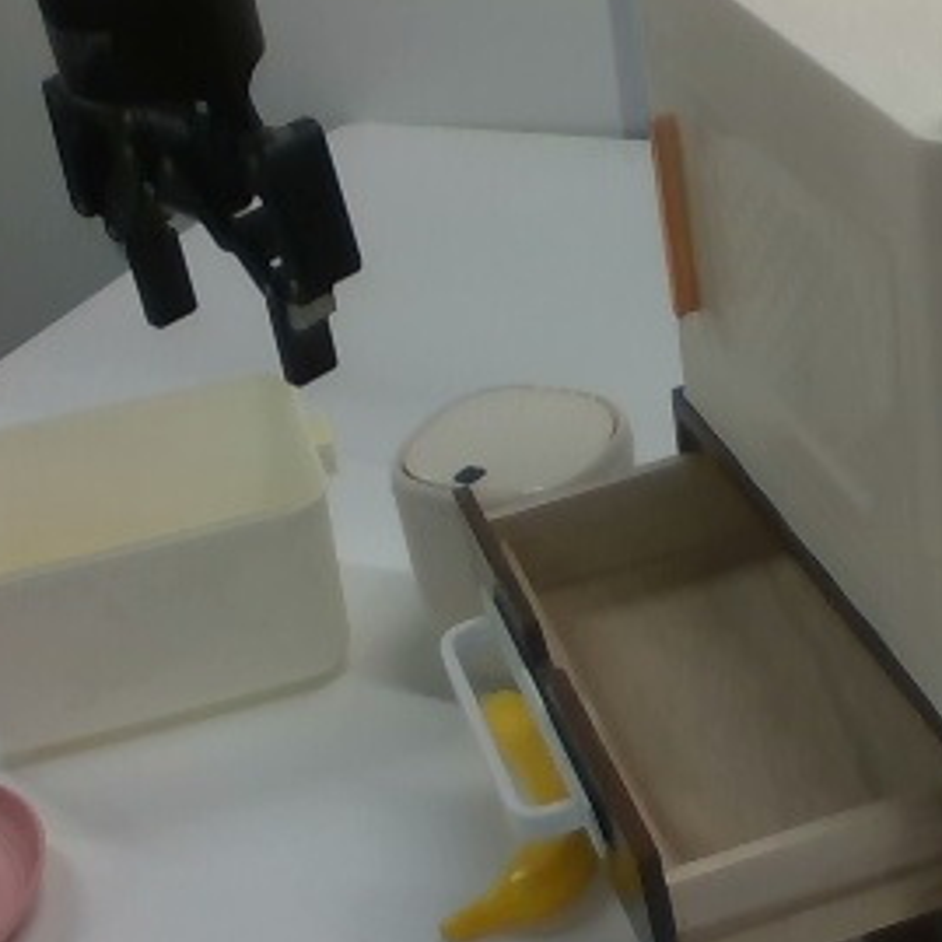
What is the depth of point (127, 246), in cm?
84.9
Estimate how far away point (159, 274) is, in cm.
85.8
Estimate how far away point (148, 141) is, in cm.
79.0
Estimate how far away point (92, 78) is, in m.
0.746
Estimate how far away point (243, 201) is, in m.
0.788
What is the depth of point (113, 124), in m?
0.803
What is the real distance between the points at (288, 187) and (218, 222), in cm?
4.0
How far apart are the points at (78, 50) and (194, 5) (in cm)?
4.5
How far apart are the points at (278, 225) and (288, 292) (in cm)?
3.2
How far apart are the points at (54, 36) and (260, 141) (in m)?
0.085
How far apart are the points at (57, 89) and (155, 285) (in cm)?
8.5
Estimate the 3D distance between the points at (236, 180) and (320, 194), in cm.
3.6
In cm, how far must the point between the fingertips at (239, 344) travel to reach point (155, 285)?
4.7
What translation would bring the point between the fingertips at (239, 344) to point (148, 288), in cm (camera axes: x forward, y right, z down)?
1.3, -3.9, -2.4
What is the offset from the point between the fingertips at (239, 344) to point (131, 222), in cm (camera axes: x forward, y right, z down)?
-1.2, -4.0, -4.6
